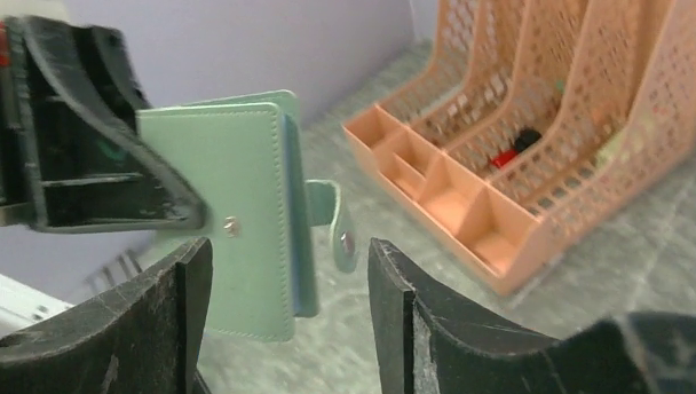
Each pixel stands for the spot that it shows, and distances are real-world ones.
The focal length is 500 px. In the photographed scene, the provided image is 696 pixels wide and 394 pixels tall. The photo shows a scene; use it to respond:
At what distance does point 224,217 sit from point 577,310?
0.482m

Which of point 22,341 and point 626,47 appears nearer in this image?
point 22,341

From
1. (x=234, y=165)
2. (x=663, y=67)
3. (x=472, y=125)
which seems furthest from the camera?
(x=472, y=125)

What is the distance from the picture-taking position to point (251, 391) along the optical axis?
610 millimetres

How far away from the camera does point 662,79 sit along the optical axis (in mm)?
530

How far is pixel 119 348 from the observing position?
7.5 centimetres

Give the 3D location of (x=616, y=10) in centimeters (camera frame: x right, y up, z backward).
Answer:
(29.5, 20.6, -56.5)

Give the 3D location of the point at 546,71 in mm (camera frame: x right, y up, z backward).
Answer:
(268, 170, -691)

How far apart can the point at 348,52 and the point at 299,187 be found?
2.605 ft

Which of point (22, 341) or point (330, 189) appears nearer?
point (22, 341)

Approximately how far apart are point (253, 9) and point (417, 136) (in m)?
0.344

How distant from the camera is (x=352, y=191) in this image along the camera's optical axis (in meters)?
0.789

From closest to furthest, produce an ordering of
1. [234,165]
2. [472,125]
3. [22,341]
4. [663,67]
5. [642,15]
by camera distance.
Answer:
[22,341]
[234,165]
[663,67]
[642,15]
[472,125]

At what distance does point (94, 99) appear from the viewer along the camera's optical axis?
0.220 metres

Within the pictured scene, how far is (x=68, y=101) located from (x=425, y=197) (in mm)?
531

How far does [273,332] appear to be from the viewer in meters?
0.215

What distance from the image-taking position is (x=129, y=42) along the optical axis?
0.694 m

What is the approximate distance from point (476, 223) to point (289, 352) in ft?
0.943

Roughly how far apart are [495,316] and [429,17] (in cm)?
98.6

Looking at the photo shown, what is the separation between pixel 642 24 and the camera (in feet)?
1.978

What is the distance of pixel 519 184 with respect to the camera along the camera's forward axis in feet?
2.133

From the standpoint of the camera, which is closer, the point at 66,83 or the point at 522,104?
the point at 66,83

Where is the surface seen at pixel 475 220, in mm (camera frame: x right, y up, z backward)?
(157, -29, -633)
